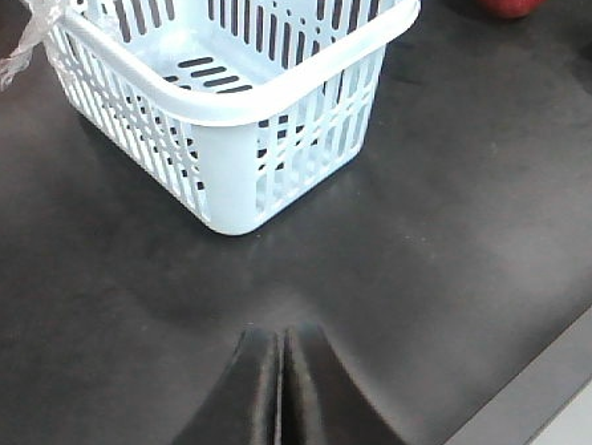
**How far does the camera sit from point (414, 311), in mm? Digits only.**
437

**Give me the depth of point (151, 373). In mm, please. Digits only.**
401

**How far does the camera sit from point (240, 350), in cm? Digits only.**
10.4

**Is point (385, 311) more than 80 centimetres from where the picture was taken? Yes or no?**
No

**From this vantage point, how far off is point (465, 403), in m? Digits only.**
0.399

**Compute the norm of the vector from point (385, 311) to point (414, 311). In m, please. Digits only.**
0.019

